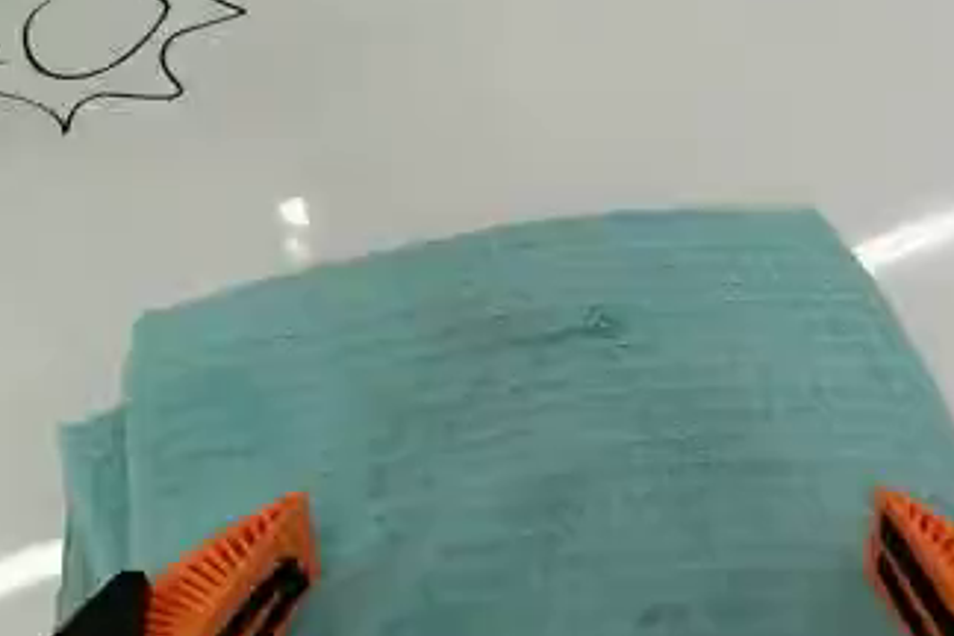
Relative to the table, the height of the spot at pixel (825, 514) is 1.9 cm.
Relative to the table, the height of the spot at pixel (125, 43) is 0.0 cm.
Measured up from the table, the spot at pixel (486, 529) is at 2.1 cm.
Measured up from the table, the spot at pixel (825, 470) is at 1.8 cm.
